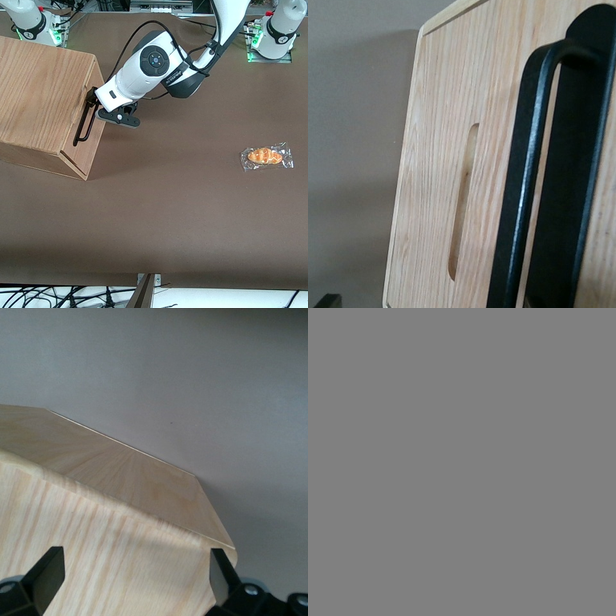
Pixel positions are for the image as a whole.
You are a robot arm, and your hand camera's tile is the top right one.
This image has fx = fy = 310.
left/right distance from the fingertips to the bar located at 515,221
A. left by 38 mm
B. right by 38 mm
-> B
